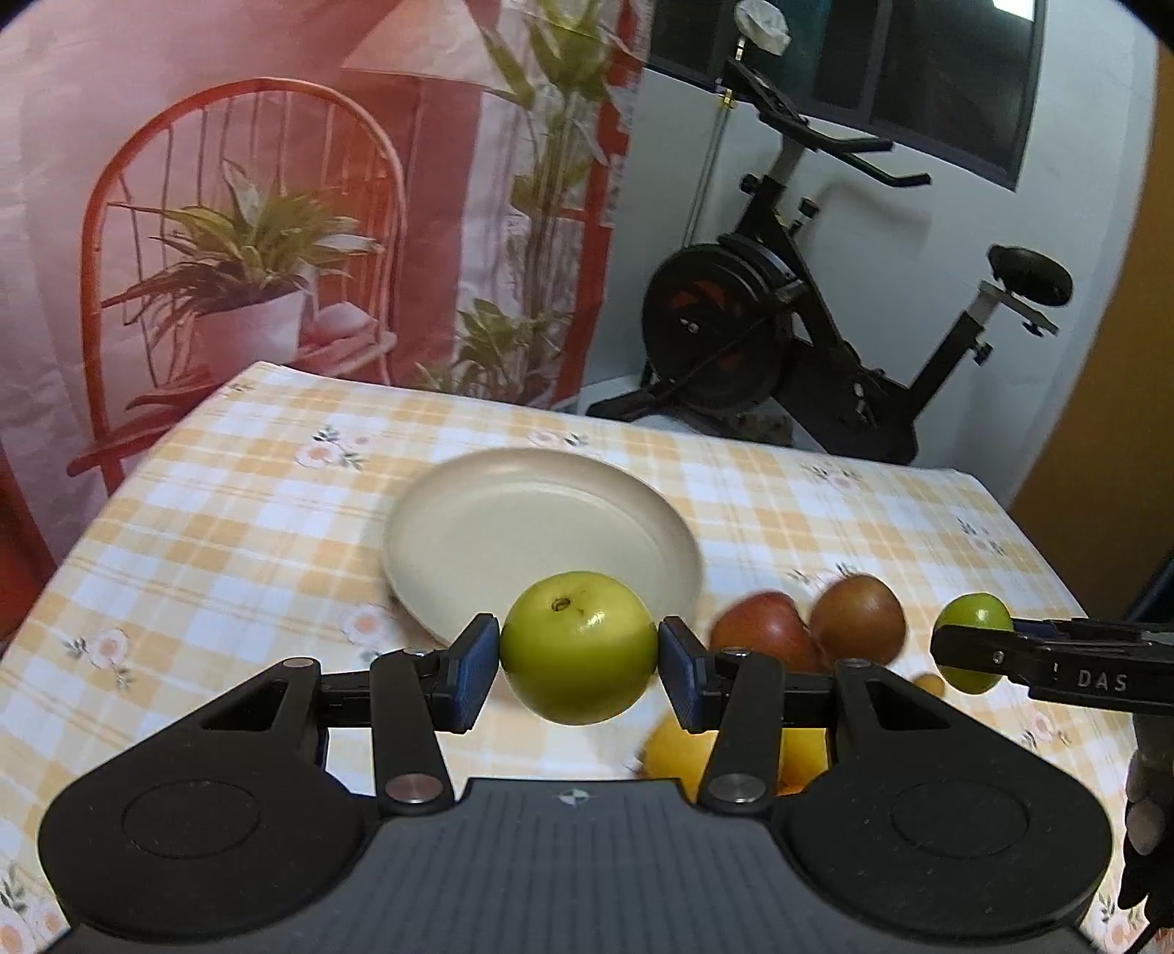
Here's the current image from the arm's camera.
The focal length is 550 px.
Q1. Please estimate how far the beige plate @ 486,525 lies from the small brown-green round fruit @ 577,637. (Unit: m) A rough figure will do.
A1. 0.23 m.

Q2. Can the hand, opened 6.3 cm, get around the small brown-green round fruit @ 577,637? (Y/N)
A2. Y.

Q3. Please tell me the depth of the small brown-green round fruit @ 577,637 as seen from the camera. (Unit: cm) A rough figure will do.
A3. 14 cm.

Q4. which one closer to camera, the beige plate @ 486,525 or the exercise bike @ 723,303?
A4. The beige plate.

